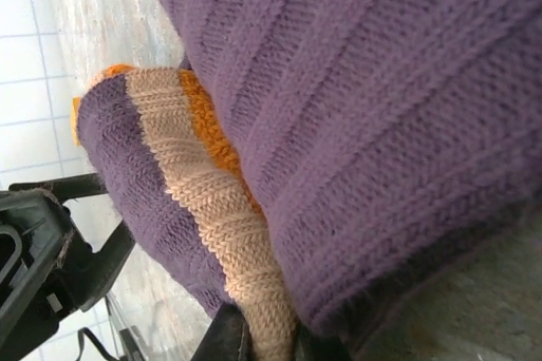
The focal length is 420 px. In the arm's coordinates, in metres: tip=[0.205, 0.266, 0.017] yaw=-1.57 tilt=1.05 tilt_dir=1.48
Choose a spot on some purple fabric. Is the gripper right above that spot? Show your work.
Purple fabric: pixel (390, 52)
Spot straight below the gripper: (309, 288)
Gap right in the image: about 0.028 m
Gap up in the image: about 0.060 m
Image right, in the arm's axes = (cos(yaw), sin(yaw)) = (cos(-1.57), sin(-1.57)) = (0.001, -1.000)
Image up, in the arm's axes = (-sin(yaw), cos(yaw)) = (1.000, 0.001)
Move = gap right * image right + gap up * image up = 0.028 * (0.001, -1.000) + 0.060 * (1.000, 0.001) = (0.060, -0.028) m
Target = tip + move = (0.205, 0.266) + (0.060, -0.028) = (0.265, 0.238) m
Distance to move = sqrt(0.060^2 + (-0.028)^2) = 0.066 m
Lined up (within 0.02 m)? 0.066 >= 0.02, so no
